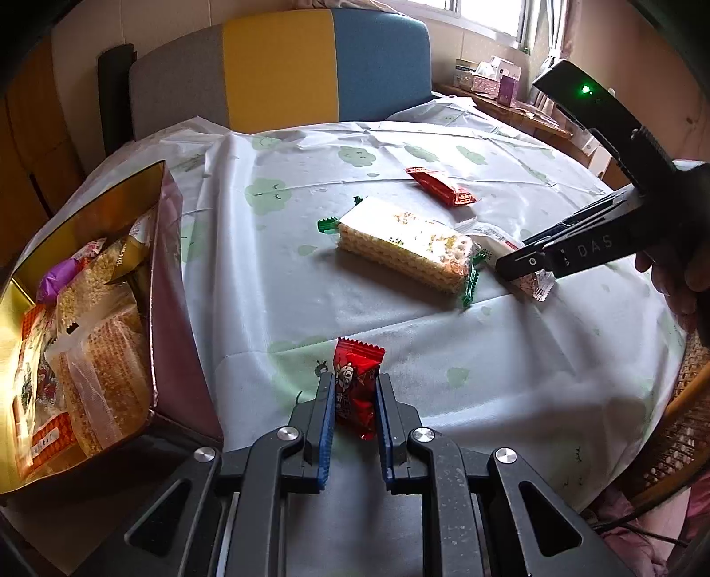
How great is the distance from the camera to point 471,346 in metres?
0.143

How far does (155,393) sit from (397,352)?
0.113 metres

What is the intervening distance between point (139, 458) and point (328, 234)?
0.169 meters

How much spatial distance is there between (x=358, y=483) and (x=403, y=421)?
43mm

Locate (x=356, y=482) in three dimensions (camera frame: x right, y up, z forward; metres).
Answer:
(0.002, -0.074, 0.101)

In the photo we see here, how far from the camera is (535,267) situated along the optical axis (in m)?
0.146

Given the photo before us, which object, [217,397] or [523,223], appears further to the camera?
[523,223]

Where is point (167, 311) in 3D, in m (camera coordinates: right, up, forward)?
(-0.084, -0.001, 0.104)

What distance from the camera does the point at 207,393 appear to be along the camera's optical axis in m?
0.115

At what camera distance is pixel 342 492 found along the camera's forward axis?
0.098 meters

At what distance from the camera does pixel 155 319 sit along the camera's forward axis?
0.284 ft

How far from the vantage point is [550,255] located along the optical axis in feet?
0.365

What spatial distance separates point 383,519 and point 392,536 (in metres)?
0.010

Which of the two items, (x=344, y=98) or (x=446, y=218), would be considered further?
(x=344, y=98)

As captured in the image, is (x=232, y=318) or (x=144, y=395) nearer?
(x=144, y=395)

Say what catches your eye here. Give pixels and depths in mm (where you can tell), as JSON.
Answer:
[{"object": "open snack box", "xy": [147, 249]}, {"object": "small red candy", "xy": [357, 382], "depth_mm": 112}, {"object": "bench", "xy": [533, 377], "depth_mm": 130}]

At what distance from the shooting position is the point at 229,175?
0.232 metres

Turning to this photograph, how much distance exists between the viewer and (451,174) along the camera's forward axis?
0.281 metres
